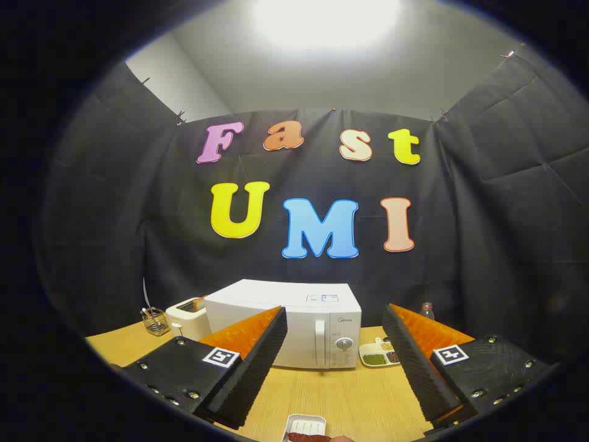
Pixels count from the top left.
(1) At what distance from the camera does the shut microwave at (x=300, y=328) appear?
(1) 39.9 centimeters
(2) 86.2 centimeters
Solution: (1)
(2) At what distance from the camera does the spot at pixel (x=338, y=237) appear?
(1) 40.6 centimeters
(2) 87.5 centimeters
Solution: (2)
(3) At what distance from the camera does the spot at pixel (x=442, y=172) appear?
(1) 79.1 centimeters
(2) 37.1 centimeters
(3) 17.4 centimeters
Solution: (1)
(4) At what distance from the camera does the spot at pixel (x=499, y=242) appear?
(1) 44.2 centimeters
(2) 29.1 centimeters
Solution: (1)
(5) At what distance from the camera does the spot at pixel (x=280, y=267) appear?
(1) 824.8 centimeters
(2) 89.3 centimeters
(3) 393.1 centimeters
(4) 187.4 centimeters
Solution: (2)
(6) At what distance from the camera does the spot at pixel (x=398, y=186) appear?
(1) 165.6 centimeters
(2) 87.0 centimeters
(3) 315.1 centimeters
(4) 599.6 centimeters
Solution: (2)
